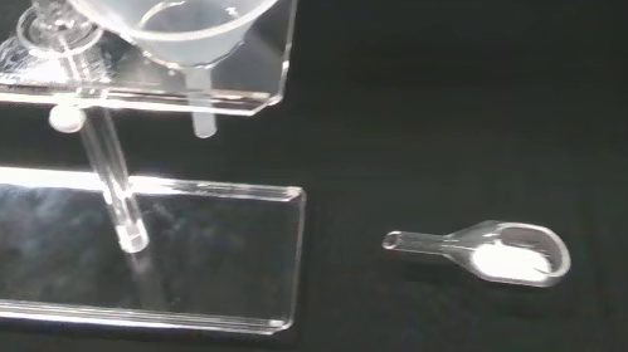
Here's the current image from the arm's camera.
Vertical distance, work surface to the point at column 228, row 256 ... 0.0 cm
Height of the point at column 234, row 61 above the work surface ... 18.3 cm
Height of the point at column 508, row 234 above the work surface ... 1.8 cm
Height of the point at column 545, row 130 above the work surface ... 0.0 cm
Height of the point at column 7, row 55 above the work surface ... 17.9 cm
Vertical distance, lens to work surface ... 40.8 cm
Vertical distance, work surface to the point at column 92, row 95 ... 17.8 cm
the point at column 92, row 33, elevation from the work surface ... 18.0 cm
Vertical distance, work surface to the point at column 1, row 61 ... 17.9 cm
